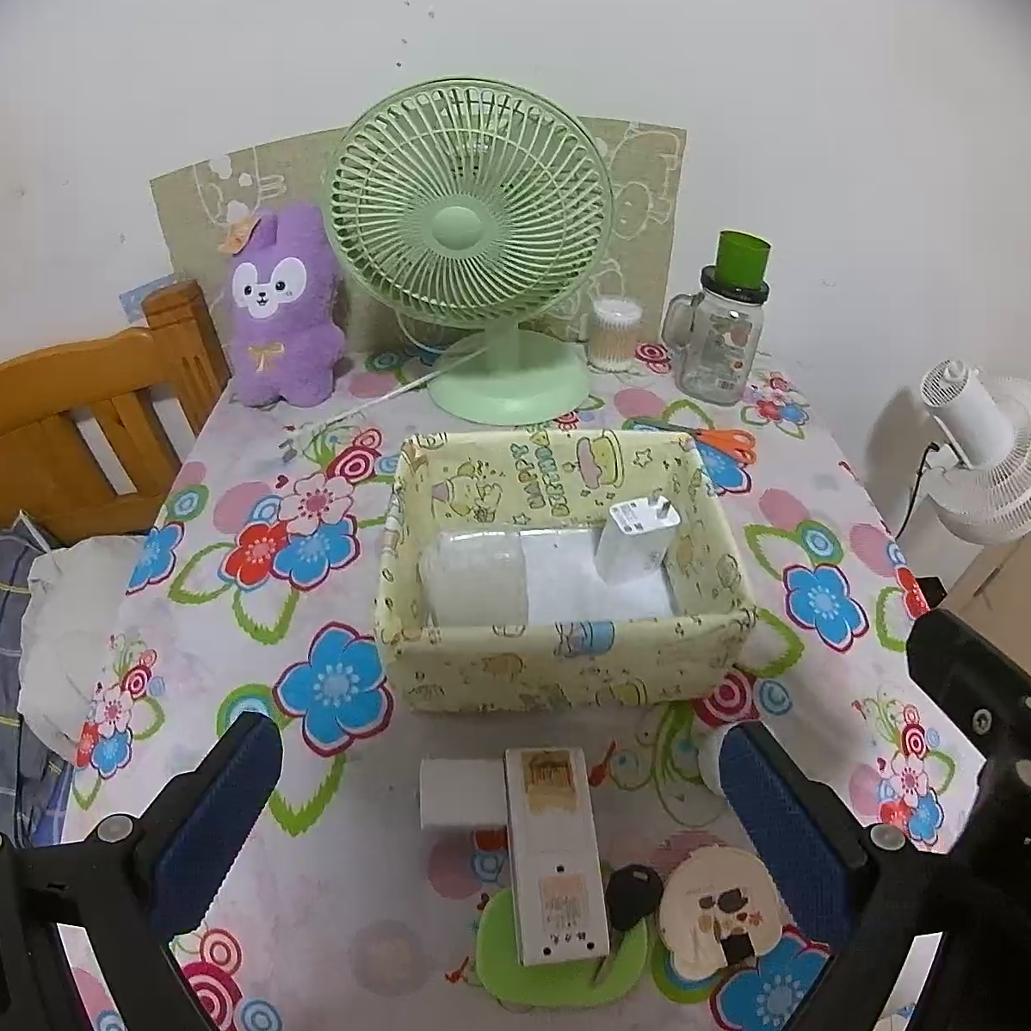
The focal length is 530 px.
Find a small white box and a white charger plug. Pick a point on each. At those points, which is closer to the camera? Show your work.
Small white box: pixel (461, 792), depth ≈ 26.9 cm
White charger plug: pixel (638, 542), depth ≈ 34.0 cm
Compare the depths: 26.9 < 34.0
Closer to the camera: small white box
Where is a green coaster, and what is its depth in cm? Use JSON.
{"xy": [560, 972], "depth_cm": 21.8}
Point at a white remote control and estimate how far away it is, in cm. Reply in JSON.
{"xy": [551, 856], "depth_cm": 24.0}
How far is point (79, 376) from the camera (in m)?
0.523
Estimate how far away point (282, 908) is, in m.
0.244
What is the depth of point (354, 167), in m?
0.288
